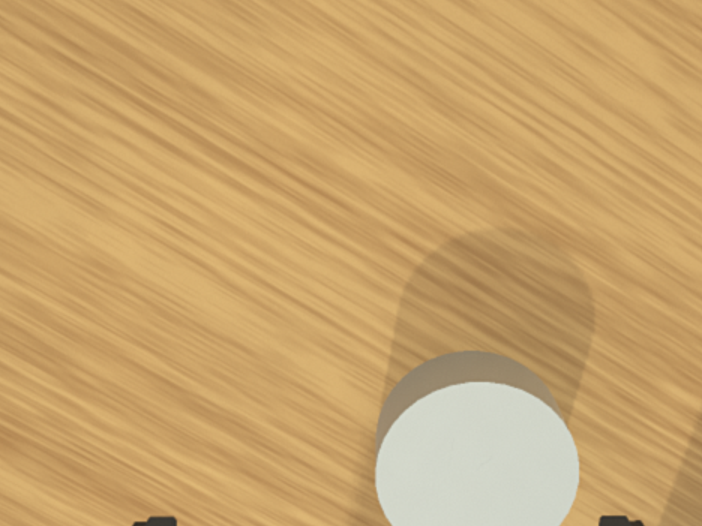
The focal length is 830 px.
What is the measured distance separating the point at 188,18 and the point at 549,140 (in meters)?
0.106

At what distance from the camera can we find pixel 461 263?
24.4 cm

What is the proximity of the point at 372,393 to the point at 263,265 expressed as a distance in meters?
0.052

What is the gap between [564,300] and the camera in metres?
0.246

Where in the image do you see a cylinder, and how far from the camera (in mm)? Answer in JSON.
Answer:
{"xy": [474, 459], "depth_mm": 236}

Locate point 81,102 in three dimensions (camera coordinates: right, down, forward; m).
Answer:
(-0.076, -0.045, 0.235)

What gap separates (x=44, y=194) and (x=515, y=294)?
0.462ft

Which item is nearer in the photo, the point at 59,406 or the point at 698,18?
the point at 698,18

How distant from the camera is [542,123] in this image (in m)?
0.231

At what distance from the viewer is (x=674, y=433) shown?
256mm

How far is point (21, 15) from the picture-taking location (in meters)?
0.229

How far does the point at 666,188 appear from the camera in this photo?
0.235 m

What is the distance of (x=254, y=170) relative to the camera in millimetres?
238

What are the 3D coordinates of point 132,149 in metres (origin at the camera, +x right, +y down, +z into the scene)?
(-0.062, -0.033, 0.238)

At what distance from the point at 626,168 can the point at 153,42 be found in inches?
5.43

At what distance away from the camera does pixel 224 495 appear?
0.268m
